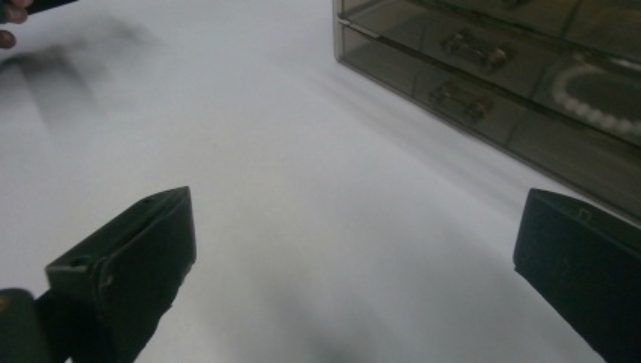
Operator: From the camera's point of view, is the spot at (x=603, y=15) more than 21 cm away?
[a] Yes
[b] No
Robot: [b] No
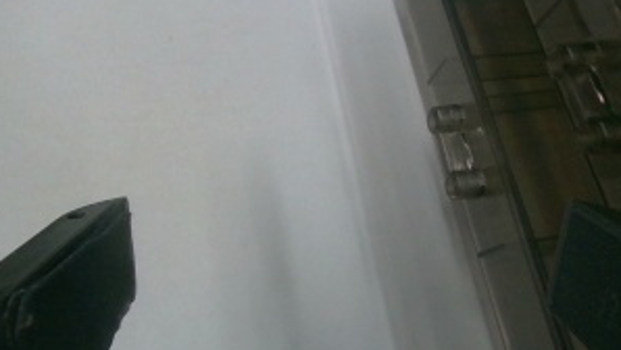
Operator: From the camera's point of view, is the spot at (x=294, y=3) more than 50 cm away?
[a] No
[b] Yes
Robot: [a] No
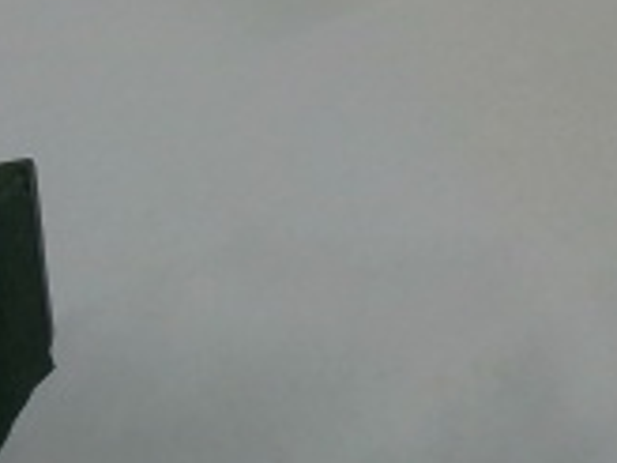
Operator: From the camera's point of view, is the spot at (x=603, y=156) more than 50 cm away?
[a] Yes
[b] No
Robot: [b] No
